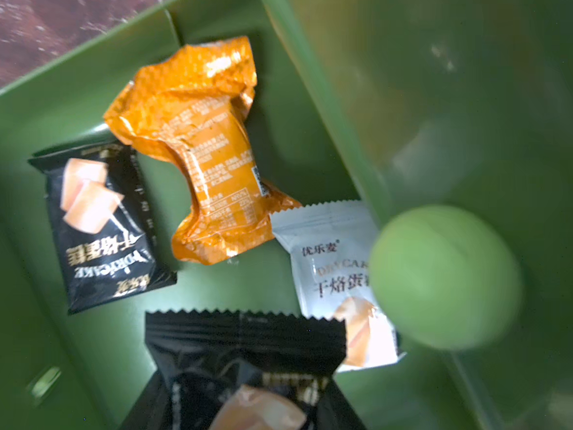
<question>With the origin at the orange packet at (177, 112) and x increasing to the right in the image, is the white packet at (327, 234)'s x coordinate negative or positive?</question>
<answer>Positive</answer>
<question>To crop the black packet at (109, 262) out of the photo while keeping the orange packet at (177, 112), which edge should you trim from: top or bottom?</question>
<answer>Bottom</answer>
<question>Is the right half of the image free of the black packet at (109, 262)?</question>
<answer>Yes</answer>
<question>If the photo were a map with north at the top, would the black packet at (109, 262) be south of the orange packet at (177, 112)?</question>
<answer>Yes</answer>
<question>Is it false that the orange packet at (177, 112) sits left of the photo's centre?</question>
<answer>No</answer>
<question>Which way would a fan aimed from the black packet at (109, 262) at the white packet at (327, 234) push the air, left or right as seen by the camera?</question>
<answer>Right</answer>
